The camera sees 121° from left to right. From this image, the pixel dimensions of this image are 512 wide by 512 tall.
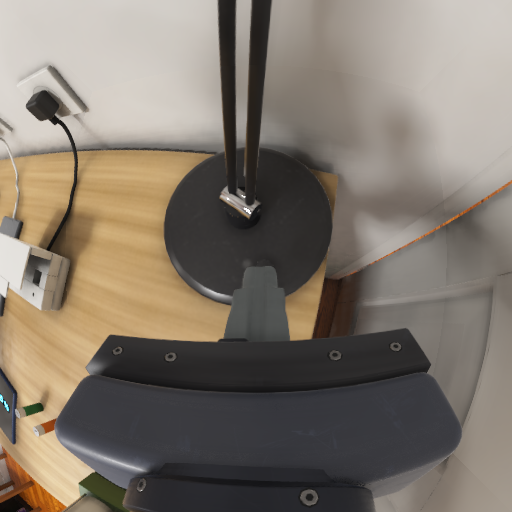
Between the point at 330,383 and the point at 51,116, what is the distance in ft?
1.161

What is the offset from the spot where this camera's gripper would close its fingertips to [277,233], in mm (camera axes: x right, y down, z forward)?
(16, -36, 54)

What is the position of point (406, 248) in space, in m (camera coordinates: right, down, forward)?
(0.317, -0.016, 0.444)

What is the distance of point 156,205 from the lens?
0.840 feet

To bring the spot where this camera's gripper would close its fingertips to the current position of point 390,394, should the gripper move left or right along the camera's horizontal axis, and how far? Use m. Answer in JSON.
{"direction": "right", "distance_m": 0.031}

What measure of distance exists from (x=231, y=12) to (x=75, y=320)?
0.325 metres

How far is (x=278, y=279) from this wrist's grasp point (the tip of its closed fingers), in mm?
50

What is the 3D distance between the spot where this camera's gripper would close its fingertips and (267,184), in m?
0.108

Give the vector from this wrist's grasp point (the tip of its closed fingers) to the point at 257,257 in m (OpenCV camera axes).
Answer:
(-0.002, -0.015, 0.051)

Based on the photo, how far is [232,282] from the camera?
212mm

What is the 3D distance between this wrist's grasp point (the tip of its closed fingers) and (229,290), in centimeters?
5.7

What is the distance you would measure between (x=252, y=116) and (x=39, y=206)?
38.9 centimetres

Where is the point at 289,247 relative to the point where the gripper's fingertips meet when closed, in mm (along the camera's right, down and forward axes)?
(27, -23, 51)

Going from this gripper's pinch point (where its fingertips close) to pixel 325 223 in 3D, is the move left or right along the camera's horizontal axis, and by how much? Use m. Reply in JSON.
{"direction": "right", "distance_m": 0.062}

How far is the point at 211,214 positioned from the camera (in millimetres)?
225

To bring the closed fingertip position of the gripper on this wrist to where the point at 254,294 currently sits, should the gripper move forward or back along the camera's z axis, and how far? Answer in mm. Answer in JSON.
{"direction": "back", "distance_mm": 36}

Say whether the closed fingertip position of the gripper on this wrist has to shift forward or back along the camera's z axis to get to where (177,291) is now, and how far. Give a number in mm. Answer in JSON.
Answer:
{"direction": "forward", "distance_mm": 70}

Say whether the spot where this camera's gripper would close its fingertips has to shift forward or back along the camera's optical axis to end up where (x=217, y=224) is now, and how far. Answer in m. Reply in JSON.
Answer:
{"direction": "forward", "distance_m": 0.059}

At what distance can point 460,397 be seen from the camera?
18.3 cm

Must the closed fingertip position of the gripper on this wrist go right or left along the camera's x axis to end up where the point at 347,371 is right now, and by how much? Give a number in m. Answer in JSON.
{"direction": "right", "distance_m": 0.022}
